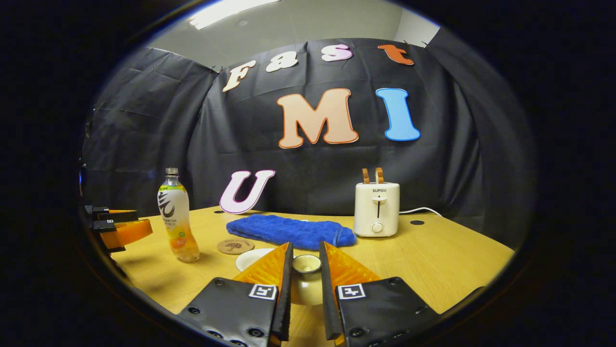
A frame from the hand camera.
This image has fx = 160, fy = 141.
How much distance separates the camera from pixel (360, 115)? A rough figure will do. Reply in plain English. The depth is 62 centimeters.
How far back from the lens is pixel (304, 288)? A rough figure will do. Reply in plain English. About 9 centimeters from the camera.
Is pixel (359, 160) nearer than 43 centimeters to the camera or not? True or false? false
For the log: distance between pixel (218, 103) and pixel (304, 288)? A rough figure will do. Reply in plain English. I'd say 133 centimeters.
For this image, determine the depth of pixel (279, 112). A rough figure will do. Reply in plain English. I'd say 76 centimeters.
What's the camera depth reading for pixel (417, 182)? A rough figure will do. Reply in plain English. 55 centimeters.
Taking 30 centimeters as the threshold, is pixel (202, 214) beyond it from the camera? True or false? true
